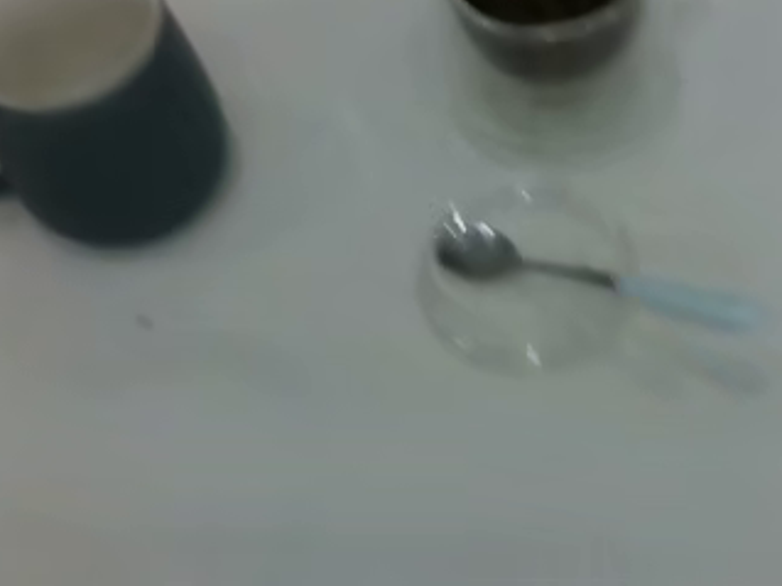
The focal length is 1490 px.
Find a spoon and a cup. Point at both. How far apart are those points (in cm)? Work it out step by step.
Spoon: at (476, 251), depth ≈ 59.7 cm
Cup: at (84, 84), depth ≈ 58.8 cm
Difference across the image ≈ 16.7 cm
Depth difference = 59.7 - 58.8 = 0.9 cm
Distance = sqrt(difference across the image^2 + depth difference^2) = sqrt(16.7^2 + 0.9^2) = 16.7 cm
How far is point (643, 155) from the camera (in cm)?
61.7
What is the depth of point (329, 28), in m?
0.681
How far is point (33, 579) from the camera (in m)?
0.551
